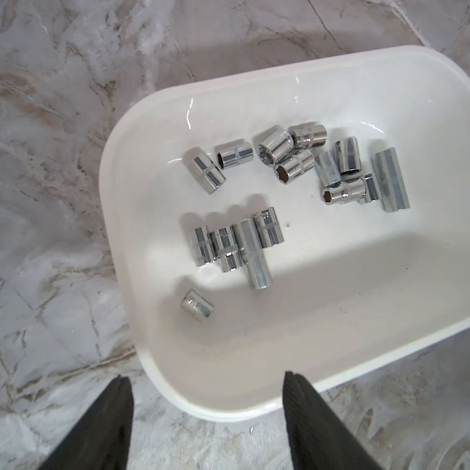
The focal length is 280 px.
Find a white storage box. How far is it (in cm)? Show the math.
Position in the image: (113, 214)
Endpoints: (277, 67), (348, 380)
Apparent size = sqrt((348 - 277)**2 + (380 - 67)**2) = 321 px
Actual size ~ 16.3 cm
Depth = focal length * actual size / apparent size = 280 * 16.3 / 321 = 14.2 cm
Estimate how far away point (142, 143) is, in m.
0.162
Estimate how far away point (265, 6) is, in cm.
23.2
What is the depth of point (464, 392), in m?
0.229
